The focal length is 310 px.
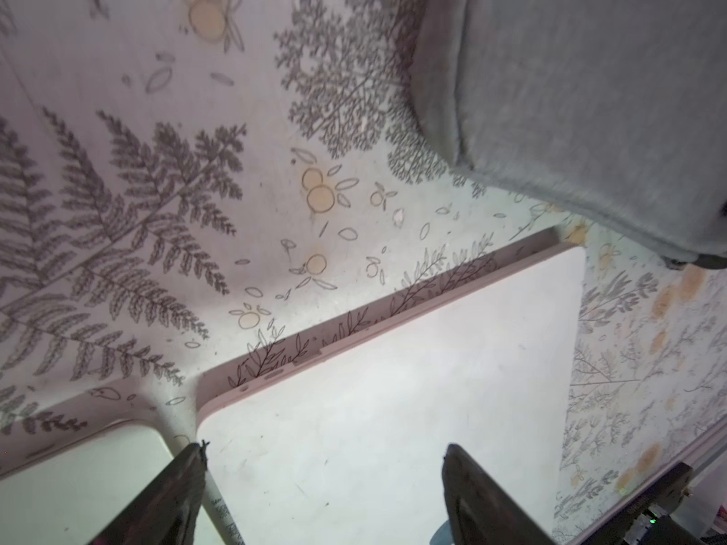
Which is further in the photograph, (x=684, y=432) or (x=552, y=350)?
(x=684, y=432)

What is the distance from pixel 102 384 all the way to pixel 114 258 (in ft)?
0.138

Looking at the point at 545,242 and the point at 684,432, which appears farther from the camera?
the point at 684,432

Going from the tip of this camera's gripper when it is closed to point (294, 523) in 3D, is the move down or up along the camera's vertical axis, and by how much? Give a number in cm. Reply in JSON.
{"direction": "down", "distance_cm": 6.1}

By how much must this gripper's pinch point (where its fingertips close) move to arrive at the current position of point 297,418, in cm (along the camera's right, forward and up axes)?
(-1.8, 3.3, -0.7)

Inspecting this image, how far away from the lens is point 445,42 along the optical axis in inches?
3.85

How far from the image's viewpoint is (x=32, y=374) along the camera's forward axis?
0.084 meters

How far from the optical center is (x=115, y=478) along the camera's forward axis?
0.339 feet

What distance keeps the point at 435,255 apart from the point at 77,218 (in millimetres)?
134

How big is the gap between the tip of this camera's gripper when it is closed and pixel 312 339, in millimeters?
44

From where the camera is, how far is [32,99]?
0.231 feet

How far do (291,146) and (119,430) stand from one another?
0.372 feet

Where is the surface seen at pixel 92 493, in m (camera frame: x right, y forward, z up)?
(-0.100, 0.101, -0.077)

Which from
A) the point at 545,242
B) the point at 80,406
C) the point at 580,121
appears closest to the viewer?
the point at 80,406

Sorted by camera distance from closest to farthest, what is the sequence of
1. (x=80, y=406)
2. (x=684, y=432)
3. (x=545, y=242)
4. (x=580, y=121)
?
(x=80, y=406) → (x=580, y=121) → (x=545, y=242) → (x=684, y=432)

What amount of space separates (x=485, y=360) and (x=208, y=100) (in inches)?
6.76

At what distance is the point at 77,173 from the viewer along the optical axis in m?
0.078

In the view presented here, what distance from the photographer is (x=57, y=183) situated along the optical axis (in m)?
0.077

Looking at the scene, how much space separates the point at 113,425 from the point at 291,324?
0.071 m

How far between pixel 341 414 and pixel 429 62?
0.437 feet

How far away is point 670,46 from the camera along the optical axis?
0.419 feet

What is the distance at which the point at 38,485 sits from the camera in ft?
0.301

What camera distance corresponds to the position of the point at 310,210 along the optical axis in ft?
0.370

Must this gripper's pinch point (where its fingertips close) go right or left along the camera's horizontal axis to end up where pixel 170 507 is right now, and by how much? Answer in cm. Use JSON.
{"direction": "left", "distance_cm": 3.5}

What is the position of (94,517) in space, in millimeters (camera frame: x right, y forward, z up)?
(-102, 103, -87)

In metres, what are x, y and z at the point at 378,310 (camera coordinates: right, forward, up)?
(0.006, 0.140, -0.016)

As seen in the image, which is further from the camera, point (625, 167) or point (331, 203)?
point (625, 167)
